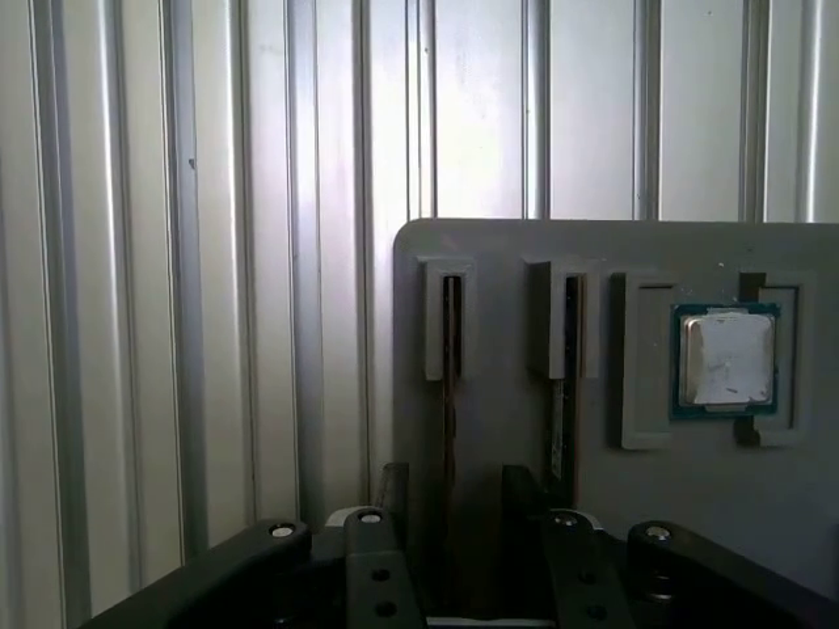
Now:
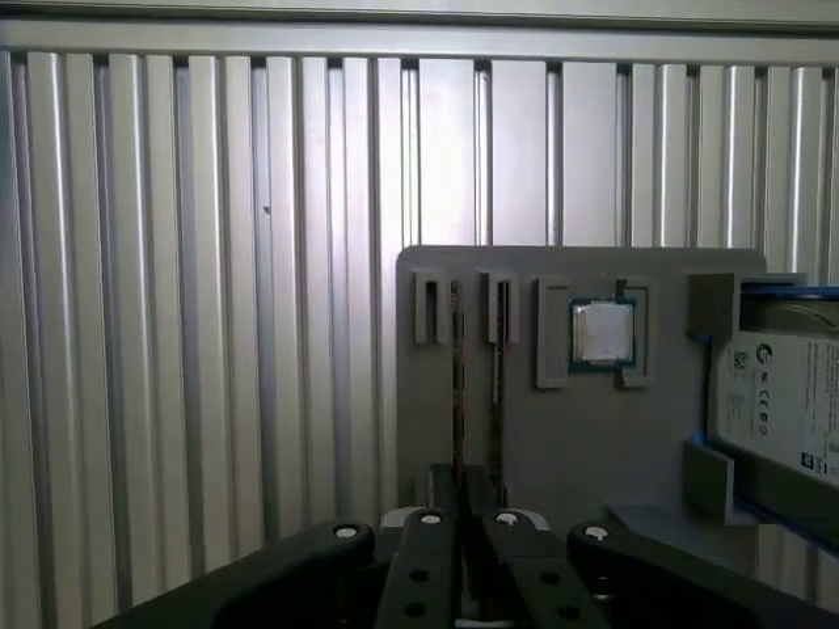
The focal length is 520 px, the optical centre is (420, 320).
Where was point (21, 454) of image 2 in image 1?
out of view
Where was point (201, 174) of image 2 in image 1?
[84, 102]
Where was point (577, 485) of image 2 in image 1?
hidden
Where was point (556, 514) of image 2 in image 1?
out of view
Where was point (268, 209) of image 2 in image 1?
[193, 162]
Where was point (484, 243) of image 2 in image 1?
[535, 213]
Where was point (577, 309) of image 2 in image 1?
[687, 322]
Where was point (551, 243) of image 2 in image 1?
[638, 216]
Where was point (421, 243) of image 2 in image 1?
[436, 211]
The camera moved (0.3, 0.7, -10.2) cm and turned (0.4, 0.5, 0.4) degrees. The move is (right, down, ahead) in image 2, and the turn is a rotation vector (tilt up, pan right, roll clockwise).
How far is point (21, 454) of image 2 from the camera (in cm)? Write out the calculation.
Match in image 1: out of view, so can't triangulate
Depth by eye: about 27.0 cm
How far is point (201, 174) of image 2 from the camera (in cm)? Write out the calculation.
Match in image 1: (84, 102)
Lens distortion: small
With the camera's turn undone = (84, 102) rotated by (-0.4, -0.5, -0.4) degrees = (77, 107)
Disparity in x = 77 - 201 = -124 px
Pixels from centre = 77 - 420 = -343 px
Depth = (focal length * move right - pixels from centre * move ahead) / disparity = (520 * 0.3 - (-343) * (-10.2)) / (-124) = (156 - 3498.6) / (-124) = -3342.6 / (-124) = 27.0 cm
